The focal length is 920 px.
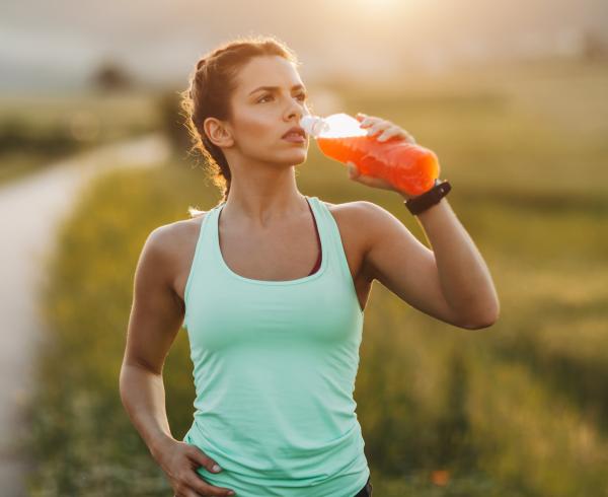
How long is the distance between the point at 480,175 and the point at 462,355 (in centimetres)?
1085

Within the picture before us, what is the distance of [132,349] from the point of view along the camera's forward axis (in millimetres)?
2480

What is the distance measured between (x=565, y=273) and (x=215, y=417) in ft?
37.1

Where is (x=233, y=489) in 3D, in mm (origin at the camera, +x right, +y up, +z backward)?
(-166, -566, -2164)

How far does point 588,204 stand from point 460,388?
11.1 meters

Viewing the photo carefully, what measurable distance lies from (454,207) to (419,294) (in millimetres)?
13032

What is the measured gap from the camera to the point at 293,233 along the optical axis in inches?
89.4

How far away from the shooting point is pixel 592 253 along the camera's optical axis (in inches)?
550

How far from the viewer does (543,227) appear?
14680 millimetres

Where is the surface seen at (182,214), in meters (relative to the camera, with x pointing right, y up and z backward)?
(-1.57, 0.44, -11.92)

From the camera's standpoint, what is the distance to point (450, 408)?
17.1 feet

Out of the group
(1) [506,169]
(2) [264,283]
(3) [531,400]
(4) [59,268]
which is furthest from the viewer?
(1) [506,169]

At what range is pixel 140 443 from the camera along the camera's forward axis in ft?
16.3

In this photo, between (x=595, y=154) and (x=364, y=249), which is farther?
(x=595, y=154)

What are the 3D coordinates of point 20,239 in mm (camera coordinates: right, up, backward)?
(-4148, 126, -13477)

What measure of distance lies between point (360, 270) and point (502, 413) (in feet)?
11.4

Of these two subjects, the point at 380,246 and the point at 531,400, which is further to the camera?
the point at 531,400

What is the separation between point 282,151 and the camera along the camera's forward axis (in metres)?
2.26

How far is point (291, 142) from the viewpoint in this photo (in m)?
2.26

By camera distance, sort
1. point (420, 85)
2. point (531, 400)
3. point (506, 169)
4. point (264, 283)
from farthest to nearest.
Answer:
point (420, 85)
point (506, 169)
point (531, 400)
point (264, 283)

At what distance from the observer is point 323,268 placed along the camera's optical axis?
2139 millimetres

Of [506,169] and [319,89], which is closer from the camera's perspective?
[506,169]

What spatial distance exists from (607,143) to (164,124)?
16976mm
